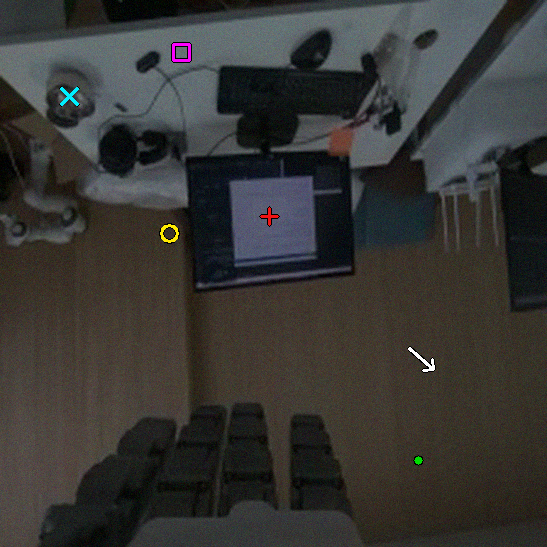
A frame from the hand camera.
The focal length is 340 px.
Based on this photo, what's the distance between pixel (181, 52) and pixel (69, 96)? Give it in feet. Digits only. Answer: 1.0
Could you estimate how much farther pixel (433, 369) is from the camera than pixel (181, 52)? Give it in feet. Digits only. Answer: 6.6
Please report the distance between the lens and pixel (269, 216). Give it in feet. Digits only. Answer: 3.6
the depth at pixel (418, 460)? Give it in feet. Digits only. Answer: 9.0
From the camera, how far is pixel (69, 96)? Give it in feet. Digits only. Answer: 2.7
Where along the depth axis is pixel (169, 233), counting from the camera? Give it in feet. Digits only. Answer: 8.6
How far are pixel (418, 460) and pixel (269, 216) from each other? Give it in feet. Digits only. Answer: 8.0
